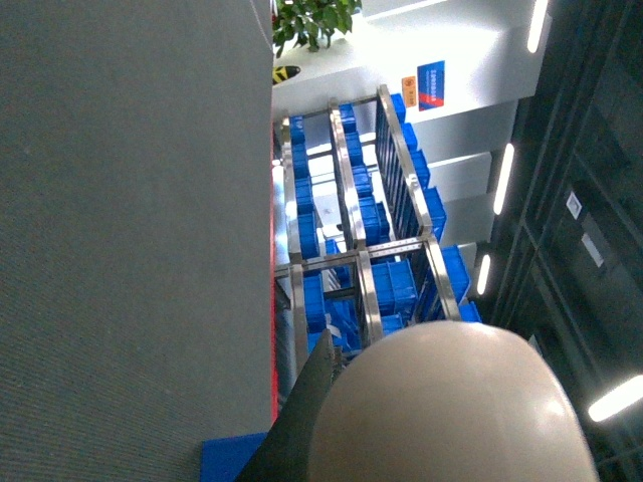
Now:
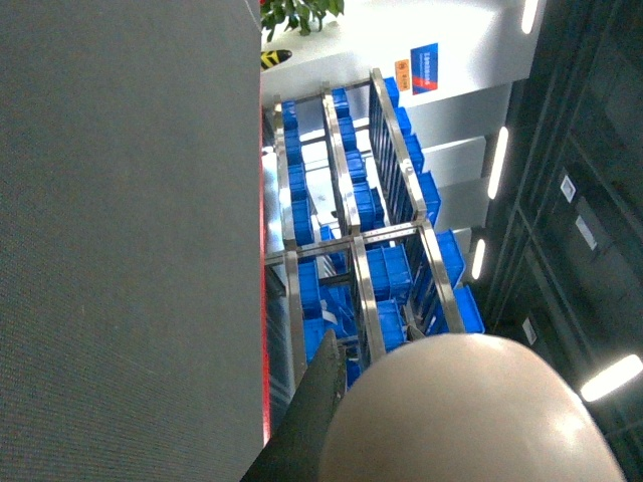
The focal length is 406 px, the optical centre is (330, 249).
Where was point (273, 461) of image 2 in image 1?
on the gripper
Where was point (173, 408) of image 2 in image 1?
[186, 426]
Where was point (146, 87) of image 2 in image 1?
[166, 107]
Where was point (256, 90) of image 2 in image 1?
[268, 105]
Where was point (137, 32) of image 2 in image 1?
[158, 54]
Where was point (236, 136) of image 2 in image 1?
[249, 152]
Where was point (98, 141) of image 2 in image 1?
[121, 160]
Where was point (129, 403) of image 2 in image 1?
[145, 421]
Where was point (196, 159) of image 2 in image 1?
[211, 176]
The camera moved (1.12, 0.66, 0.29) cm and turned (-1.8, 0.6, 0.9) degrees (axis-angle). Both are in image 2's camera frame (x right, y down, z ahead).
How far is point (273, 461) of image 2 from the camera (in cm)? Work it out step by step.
Match in image 1: it moves with the camera, so can't triangulate
Estimated depth: about 7.5 cm
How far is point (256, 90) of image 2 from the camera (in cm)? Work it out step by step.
Match in image 1: (268, 105)
Lens distortion: small
Without the rotation = (268, 105) rotated by (1.8, -0.6, -0.9) degrees = (260, 91)
Disparity in x = 260 - 256 = 4 px, too small to triangulate
Estimated depth: about 102.2 cm
